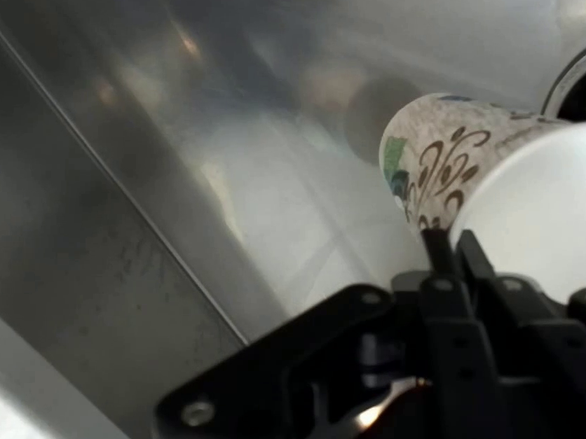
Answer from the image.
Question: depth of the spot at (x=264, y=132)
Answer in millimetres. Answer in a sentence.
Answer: The distance between the lens and the spot at (x=264, y=132) is 283 mm.

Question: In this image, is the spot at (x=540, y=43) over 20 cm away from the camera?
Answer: Yes

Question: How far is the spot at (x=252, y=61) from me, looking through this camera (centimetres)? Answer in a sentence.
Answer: The spot at (x=252, y=61) sits 26.8 cm from the camera.

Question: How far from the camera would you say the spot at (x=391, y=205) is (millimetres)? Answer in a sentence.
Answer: Seen from the camera, the spot at (x=391, y=205) lies at a depth of 313 mm.

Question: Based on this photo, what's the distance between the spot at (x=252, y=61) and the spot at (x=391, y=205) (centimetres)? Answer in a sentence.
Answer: As the crow flies, the spot at (x=252, y=61) to the spot at (x=391, y=205) is 11.8 cm.

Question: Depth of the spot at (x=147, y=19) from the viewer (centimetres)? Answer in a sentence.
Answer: The spot at (x=147, y=19) has a depth from the camera of 25.3 cm.

